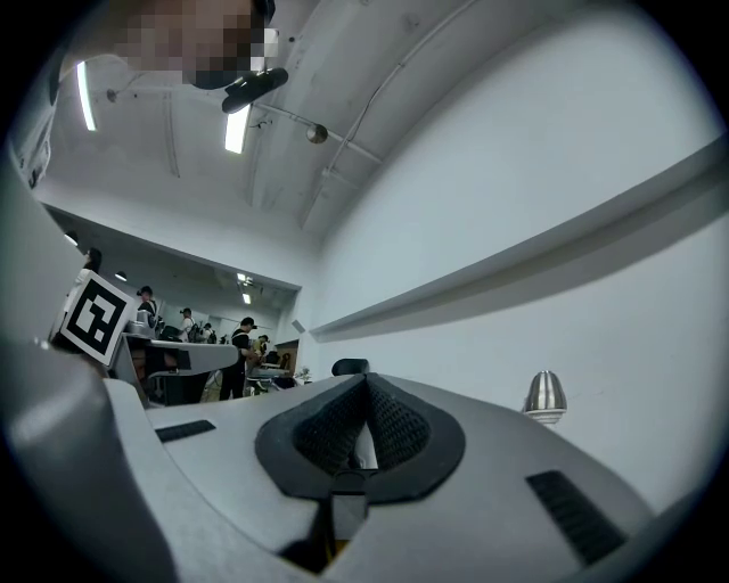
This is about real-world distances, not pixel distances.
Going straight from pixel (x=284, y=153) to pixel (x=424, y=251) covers 2.24 metres.
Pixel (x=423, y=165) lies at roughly 1.03 metres from the camera.
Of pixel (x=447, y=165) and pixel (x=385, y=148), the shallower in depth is pixel (x=447, y=165).
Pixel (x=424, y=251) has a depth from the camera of 0.84 metres.
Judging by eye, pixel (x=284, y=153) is 1.73 metres from the camera.
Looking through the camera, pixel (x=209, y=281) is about 4.59 metres away.
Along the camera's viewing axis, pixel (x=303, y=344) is 2.34 metres out.
